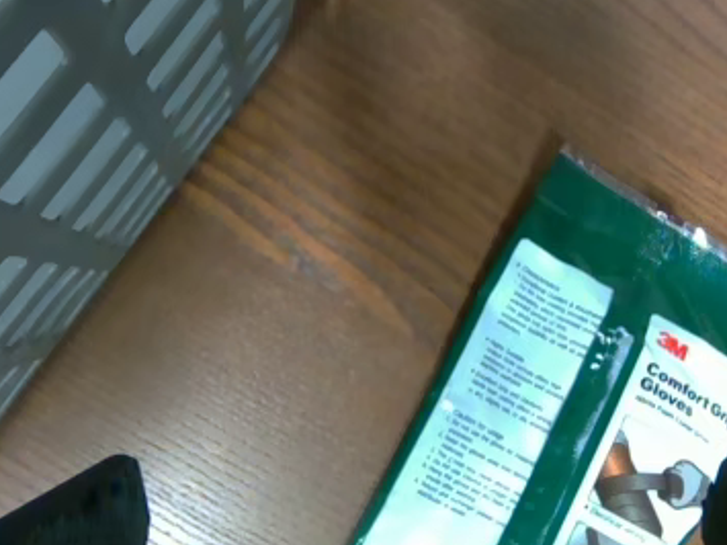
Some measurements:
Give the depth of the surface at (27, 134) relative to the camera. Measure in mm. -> The surface at (27, 134) sits about 118 millimetres away.
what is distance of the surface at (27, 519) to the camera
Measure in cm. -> 7.6 centimetres from the camera.
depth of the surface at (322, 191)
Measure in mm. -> I'd say 298 millimetres.
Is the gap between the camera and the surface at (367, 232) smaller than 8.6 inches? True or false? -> false
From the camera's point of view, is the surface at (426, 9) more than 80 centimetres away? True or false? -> false
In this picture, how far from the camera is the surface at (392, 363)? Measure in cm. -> Approximately 29.3 centimetres.
